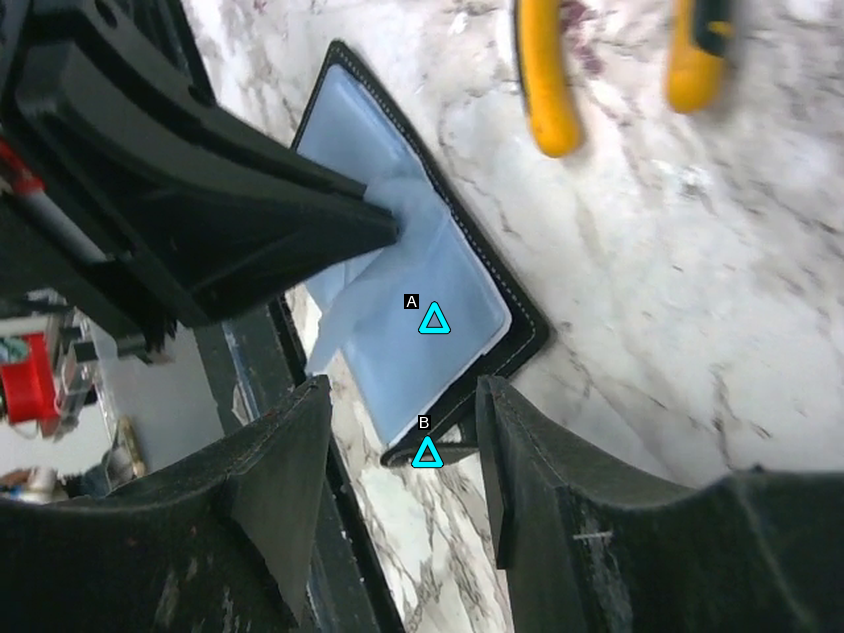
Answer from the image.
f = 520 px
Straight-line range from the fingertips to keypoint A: 5 cm.
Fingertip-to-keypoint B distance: 5 cm.
